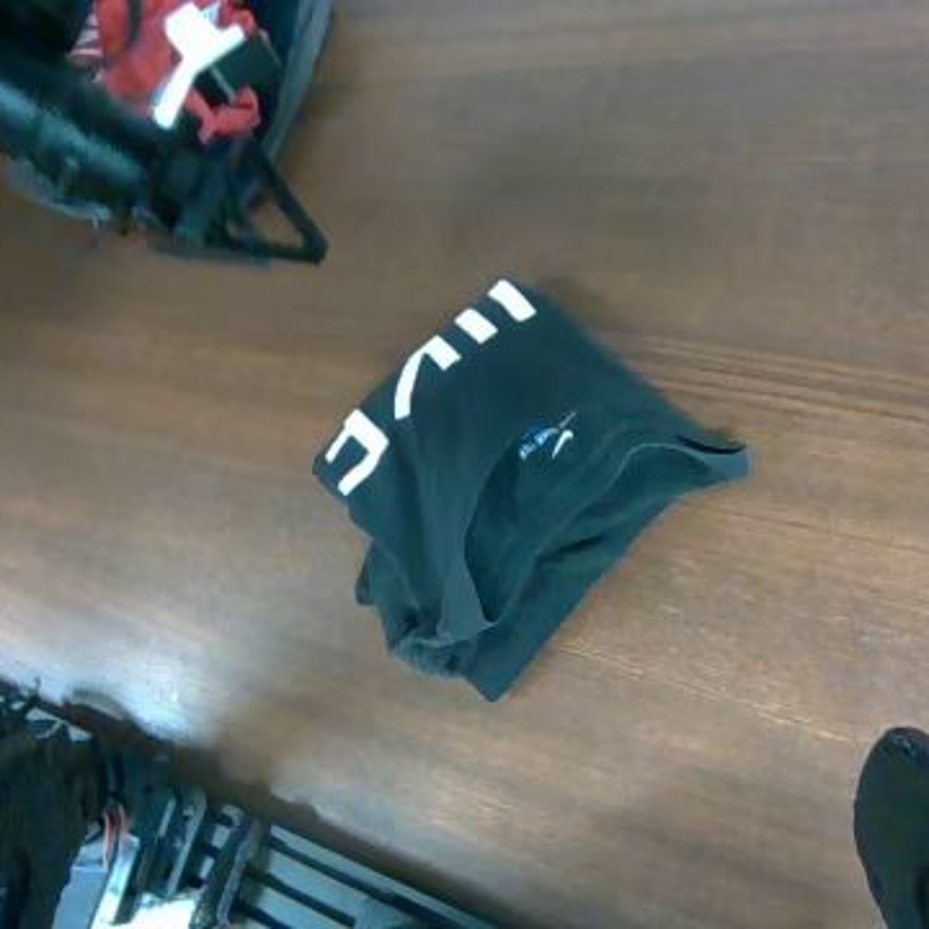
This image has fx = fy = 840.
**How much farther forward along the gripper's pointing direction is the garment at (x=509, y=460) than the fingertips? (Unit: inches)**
15.2 in

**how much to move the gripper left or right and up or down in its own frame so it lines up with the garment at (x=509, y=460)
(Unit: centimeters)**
right 2.1 cm and down 13.7 cm

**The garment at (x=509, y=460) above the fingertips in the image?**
yes

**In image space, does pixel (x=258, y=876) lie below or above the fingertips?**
below

